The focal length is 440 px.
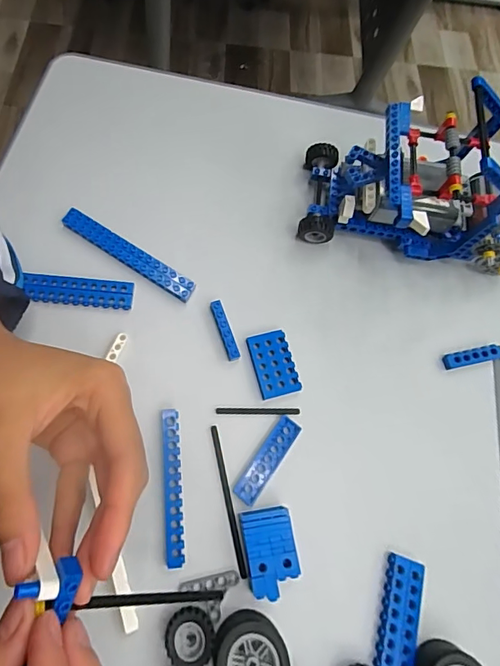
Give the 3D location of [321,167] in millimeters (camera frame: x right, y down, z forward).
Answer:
(65, -152, 389)

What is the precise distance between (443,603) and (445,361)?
160 millimetres

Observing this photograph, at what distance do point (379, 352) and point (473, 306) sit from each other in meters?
0.094

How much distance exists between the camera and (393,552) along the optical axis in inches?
13.49

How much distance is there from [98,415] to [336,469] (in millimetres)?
194

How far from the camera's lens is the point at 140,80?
40.8 cm

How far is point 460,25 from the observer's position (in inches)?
52.89

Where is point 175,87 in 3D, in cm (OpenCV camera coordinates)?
(-7.7, -25.4, 41.3)

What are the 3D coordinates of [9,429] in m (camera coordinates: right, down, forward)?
(-0.110, 0.043, 0.203)

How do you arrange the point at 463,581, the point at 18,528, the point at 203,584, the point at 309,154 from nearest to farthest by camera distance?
the point at 18,528 < the point at 203,584 < the point at 463,581 < the point at 309,154

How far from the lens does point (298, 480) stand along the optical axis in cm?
34.2

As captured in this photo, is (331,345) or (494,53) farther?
(494,53)

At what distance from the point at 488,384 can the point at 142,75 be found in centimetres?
42.1

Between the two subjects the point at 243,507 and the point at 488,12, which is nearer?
the point at 243,507

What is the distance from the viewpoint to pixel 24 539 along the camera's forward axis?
0.192 meters

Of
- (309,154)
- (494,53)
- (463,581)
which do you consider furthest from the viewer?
(494,53)

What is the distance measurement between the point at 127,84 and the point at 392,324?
1.142 ft

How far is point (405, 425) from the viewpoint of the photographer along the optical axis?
1.218ft

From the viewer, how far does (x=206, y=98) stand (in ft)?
1.352

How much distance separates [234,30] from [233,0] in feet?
0.303

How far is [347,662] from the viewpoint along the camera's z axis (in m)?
0.327

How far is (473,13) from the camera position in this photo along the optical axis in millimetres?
1363

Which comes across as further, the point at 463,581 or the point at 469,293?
the point at 469,293
